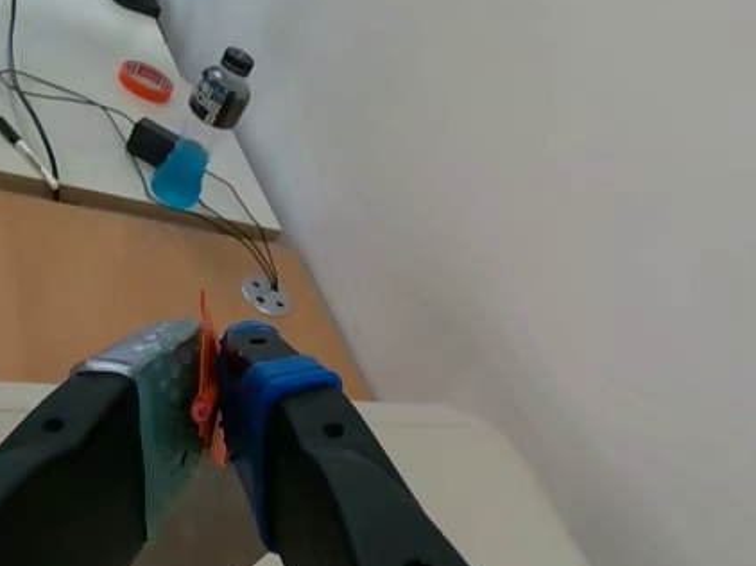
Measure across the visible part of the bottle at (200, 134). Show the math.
Real span: about 22.7 cm
Opposite edges: (166, 203), (242, 51)
Span in pixels = sqrt((242 - 166)^2 + (203 - 51)^2) = 170 px
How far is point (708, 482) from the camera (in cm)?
57.1
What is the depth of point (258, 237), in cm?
103.3
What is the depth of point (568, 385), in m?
0.684
